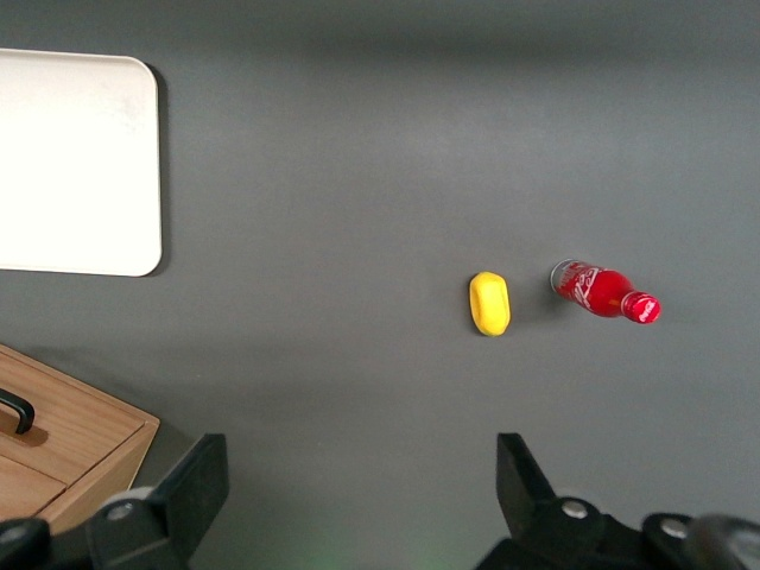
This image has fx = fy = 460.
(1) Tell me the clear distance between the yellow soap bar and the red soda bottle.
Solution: 6 cm.
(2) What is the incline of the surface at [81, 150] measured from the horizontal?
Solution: 0°.
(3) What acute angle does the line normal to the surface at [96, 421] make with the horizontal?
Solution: 4°.
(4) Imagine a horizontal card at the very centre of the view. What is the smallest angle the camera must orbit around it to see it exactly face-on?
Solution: 9°.
